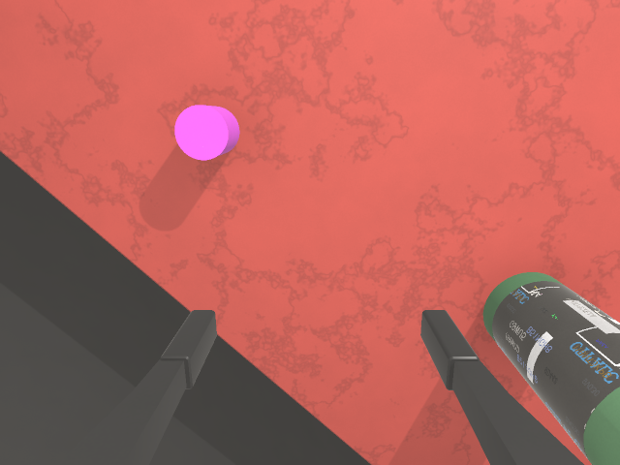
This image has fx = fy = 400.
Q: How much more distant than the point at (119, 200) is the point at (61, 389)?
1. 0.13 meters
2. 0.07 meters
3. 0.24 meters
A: 2
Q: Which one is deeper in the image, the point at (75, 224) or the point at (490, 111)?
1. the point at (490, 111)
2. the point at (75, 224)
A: 2
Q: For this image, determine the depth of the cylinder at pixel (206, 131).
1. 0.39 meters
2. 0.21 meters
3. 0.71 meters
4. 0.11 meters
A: 2
